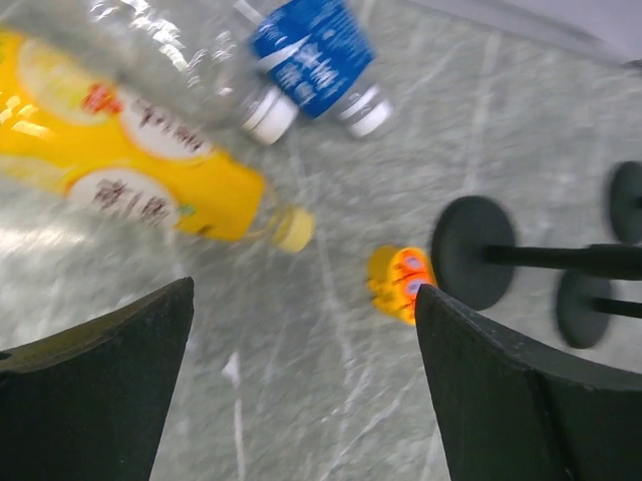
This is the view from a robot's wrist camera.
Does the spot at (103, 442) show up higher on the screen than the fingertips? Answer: no
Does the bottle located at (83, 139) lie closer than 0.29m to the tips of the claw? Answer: yes
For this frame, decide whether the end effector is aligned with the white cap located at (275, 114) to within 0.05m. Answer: yes
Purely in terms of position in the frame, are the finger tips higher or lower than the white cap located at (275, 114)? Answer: lower
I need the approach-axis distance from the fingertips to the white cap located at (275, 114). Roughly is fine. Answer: about 0.13m
